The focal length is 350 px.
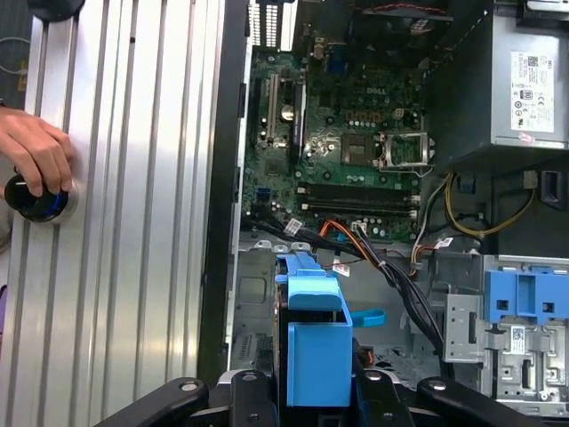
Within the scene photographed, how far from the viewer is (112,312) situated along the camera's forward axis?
1.518 ft

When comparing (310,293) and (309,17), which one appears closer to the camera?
(310,293)

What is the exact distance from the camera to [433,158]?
1.473 feet

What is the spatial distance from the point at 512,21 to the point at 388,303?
1.138ft

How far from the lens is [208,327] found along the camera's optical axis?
294 millimetres

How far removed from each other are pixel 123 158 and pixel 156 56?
151 mm

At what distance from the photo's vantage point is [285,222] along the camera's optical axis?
39.6 centimetres

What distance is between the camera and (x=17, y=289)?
1.498 feet

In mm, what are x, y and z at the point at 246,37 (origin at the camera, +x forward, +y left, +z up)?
(316, 32, 162)

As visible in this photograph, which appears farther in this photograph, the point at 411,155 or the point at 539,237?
the point at 411,155

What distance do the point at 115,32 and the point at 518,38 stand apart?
496 mm

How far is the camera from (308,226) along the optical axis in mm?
456

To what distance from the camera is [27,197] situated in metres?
0.42

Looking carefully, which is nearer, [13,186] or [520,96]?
[520,96]

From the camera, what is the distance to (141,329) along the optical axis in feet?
1.52

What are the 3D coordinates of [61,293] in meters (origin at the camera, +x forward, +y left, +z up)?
(0.460, 0.290, -0.100)

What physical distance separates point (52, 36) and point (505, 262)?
2.047 feet

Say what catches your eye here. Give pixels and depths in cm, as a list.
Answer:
- round black knob (36, 200): 42.2 cm
